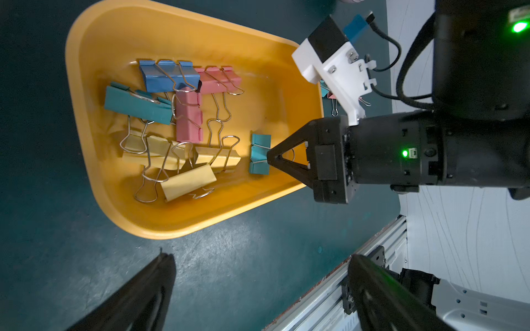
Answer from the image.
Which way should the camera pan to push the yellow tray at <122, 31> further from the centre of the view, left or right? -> right
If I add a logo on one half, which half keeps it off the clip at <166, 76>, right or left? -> right
